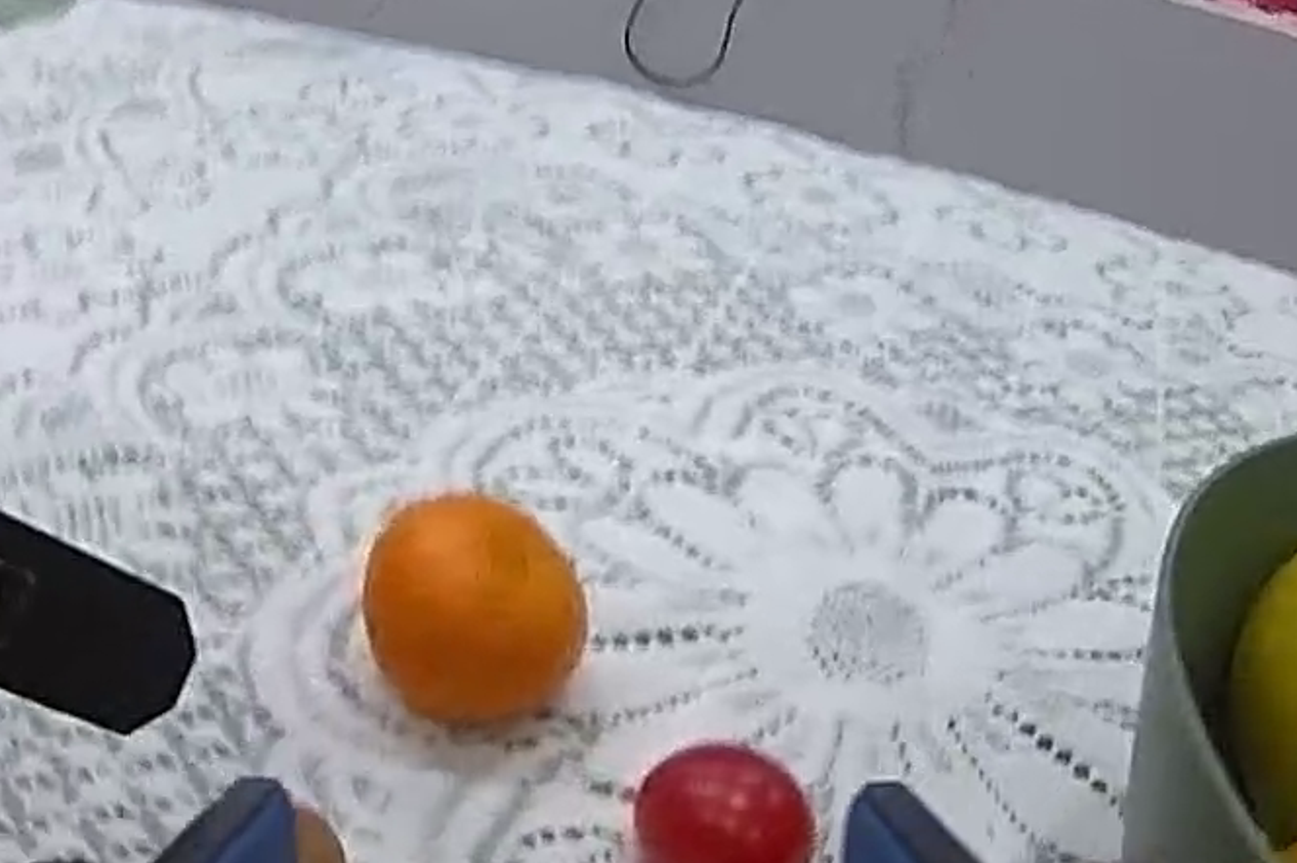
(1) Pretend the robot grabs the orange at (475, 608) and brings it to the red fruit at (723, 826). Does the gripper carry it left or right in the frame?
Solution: Right
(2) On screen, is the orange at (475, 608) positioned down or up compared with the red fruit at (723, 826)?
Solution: Up
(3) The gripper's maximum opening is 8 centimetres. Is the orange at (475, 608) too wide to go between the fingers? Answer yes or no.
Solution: No
